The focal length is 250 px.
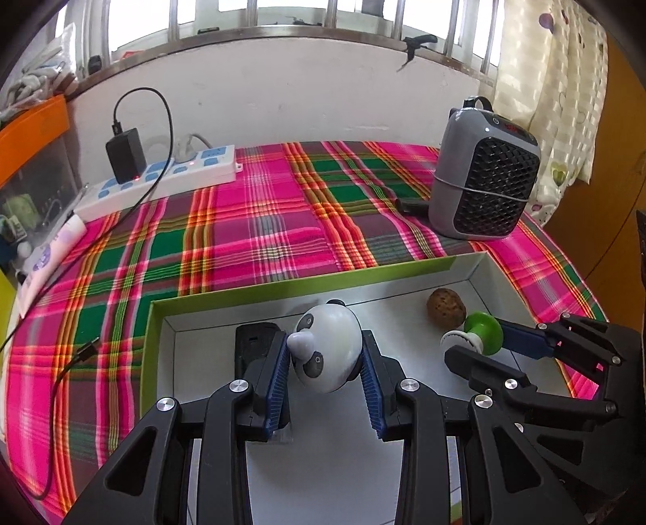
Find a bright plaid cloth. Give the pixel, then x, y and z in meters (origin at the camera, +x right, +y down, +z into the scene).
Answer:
(250, 225), at (-0.066, -0.045, 0.217)

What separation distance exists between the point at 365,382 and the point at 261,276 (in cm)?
11.4

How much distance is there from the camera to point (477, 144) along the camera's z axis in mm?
149

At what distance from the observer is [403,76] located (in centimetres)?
36.1

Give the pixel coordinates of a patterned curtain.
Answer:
(553, 89)

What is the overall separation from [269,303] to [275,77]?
402 mm

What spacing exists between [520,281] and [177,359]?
0.995 ft

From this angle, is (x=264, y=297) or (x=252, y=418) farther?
(x=264, y=297)

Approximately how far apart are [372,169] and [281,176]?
0.13 metres

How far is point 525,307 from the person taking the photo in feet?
0.43

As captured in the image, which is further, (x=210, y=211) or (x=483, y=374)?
(x=210, y=211)

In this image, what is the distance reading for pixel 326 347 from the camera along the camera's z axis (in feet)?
0.34

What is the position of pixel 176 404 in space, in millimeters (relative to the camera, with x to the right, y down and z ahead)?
(-48, 43, 64)

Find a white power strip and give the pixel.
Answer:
(191, 180)

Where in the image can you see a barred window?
(282, 15)

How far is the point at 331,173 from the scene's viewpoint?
0.30 meters

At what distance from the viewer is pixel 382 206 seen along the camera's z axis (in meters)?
0.25

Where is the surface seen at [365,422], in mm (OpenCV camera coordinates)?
(23, 80, 118)

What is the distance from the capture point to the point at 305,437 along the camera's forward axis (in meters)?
0.11

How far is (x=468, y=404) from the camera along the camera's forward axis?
6.5 centimetres

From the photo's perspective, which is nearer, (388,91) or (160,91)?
(160,91)
